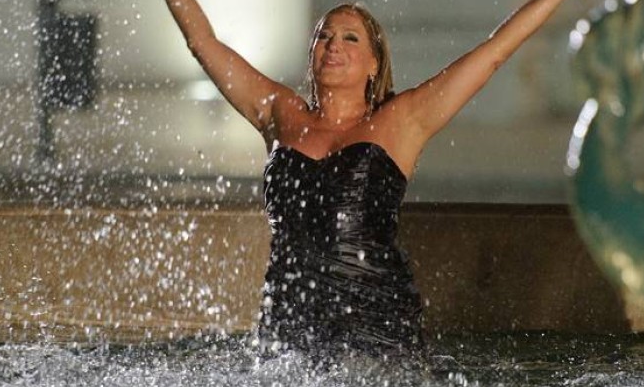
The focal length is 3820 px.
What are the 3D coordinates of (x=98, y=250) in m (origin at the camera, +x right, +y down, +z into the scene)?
(-0.79, 0.20, 13.48)

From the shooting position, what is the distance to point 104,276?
13.5 metres

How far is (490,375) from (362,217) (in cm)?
65

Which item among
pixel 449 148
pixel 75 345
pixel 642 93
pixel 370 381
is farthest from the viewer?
pixel 449 148

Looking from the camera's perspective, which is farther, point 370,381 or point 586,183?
point 370,381

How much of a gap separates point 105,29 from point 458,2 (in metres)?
3.44

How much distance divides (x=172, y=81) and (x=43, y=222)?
69.4 feet

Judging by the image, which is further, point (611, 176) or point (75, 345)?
point (75, 345)

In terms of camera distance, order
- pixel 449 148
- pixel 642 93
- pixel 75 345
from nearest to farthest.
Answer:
pixel 642 93
pixel 75 345
pixel 449 148

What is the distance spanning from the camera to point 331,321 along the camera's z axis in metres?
11.5

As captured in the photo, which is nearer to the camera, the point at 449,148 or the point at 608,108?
the point at 608,108

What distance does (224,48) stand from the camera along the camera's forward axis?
479 inches

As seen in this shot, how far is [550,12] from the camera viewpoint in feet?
37.9

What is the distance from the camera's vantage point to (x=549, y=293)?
1302 centimetres

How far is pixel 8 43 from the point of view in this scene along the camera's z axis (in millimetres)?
36882

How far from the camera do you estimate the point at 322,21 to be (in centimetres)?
1198

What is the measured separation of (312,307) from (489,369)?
586mm

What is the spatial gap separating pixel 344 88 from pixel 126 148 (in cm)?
2246

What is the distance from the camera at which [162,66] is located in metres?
35.0

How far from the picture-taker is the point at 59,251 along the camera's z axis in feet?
44.2

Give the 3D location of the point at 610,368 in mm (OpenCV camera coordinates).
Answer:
(877, 532, 11663)

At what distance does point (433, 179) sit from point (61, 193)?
3.86 meters

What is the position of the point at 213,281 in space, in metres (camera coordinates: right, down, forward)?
(-0.38, 0.31, 13.47)
